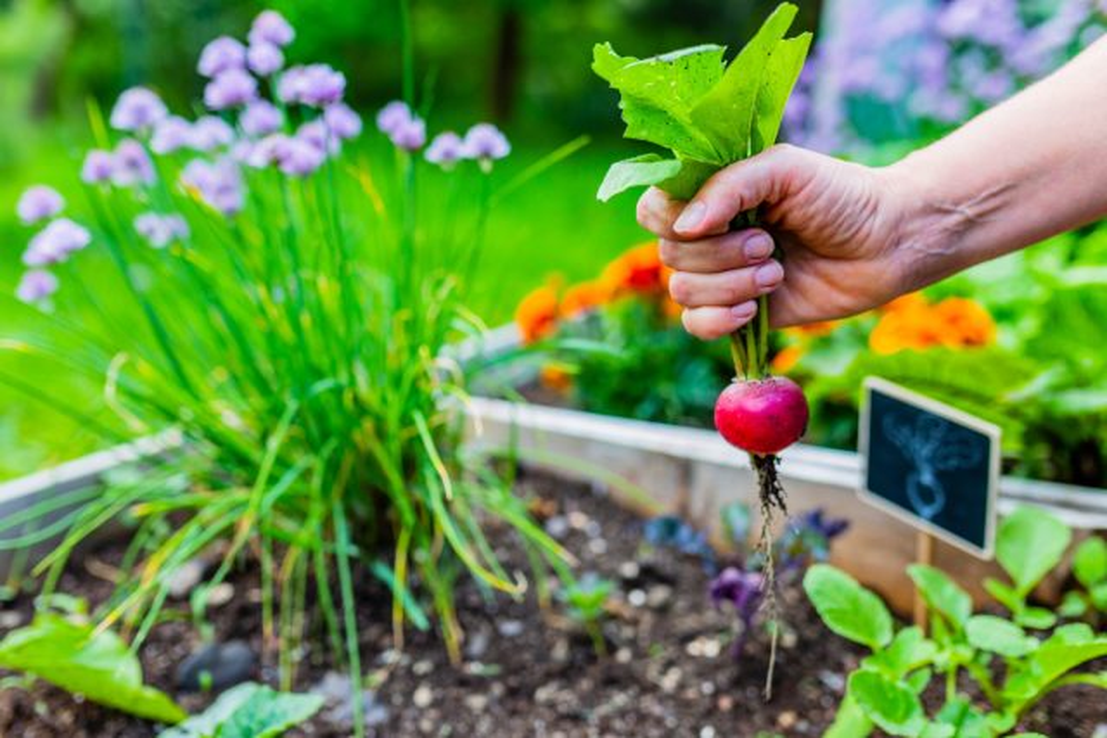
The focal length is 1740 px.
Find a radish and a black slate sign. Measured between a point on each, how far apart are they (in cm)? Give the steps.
Radish: pixel (761, 415), depth ≈ 67.0 cm
Black slate sign: pixel (929, 465), depth ≈ 91.4 cm
Offset in the image plane ≈ 12.2 cm
Depth offset = 91.4 - 67.0 = 24.4 cm
Straight-line distance = √(offset in the image plane² + depth offset²) = √(12.2² + 24.4²) = 27.3 cm
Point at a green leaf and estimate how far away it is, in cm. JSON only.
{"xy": [665, 95], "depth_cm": 61.7}
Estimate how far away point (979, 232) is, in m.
0.787
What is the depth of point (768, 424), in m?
0.672
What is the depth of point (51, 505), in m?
1.064
